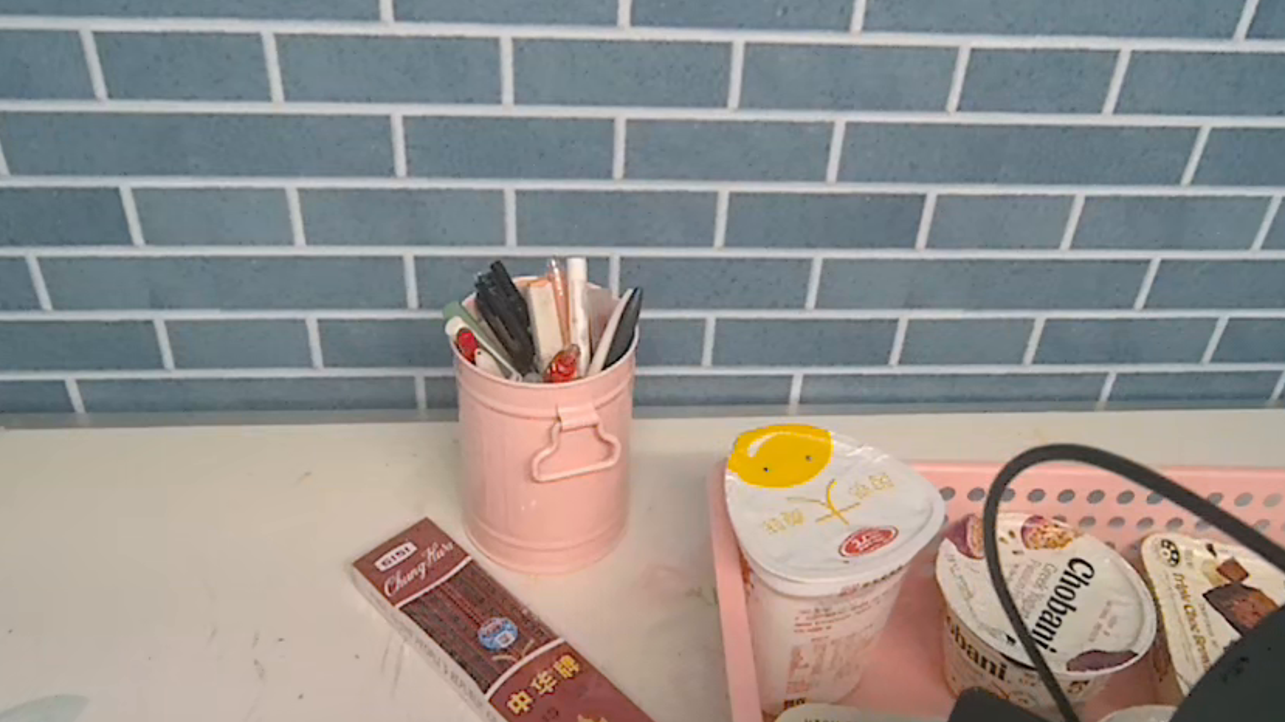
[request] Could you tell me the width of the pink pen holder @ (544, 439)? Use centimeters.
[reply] 8.5 centimeters.
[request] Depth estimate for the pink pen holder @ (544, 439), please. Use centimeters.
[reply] 50.2 centimeters.
